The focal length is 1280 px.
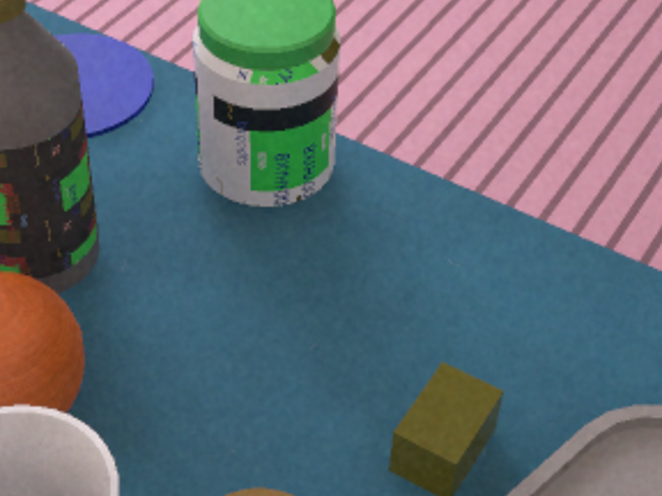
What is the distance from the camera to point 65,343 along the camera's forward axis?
57.6 centimetres

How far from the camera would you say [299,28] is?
2.155 feet

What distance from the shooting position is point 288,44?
647 millimetres

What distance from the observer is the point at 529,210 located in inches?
74.70

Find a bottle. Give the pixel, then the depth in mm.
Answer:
[17, 136], 591 mm

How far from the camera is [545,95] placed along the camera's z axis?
2.08 metres

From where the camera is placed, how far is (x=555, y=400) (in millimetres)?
640
